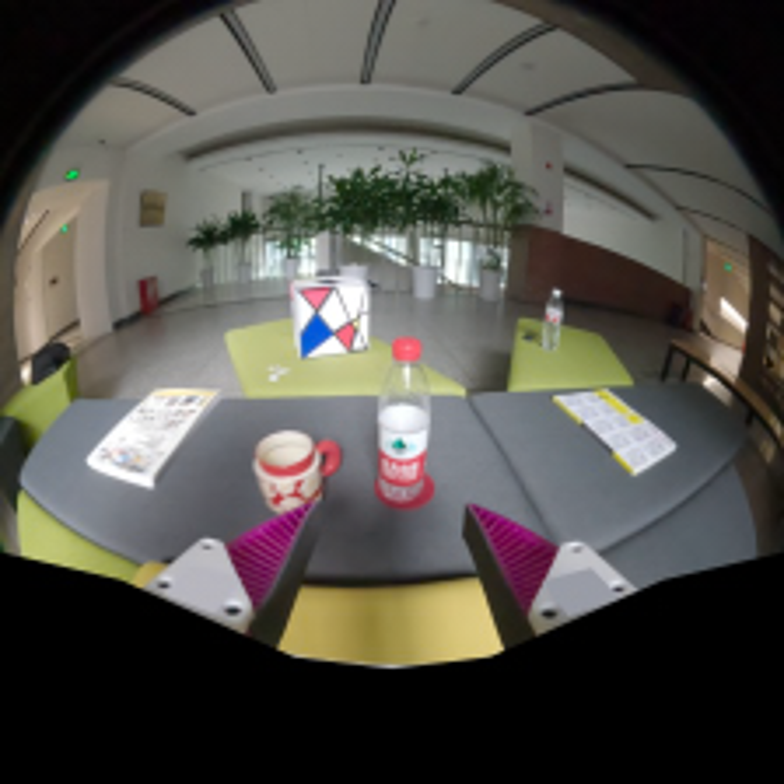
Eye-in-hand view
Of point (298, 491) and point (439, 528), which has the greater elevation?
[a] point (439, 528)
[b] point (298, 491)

[b]

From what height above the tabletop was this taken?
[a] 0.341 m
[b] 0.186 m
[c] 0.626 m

[a]

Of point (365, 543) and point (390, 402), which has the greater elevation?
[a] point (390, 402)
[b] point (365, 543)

[a]

